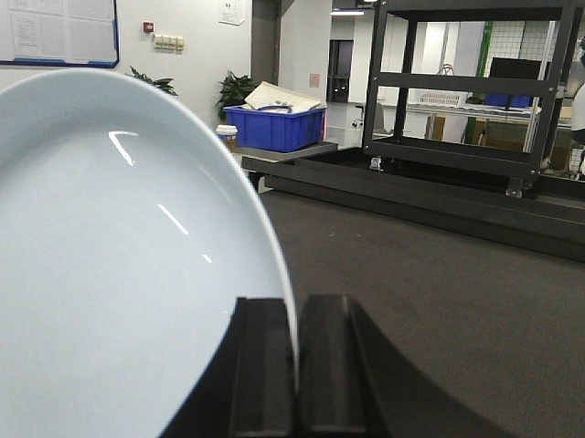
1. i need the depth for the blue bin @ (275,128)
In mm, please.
about 1849 mm
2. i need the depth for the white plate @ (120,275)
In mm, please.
about 161 mm
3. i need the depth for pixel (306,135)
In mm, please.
about 1988 mm
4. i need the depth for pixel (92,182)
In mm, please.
about 169 mm
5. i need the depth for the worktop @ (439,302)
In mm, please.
about 737 mm
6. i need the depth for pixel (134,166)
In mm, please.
about 166 mm
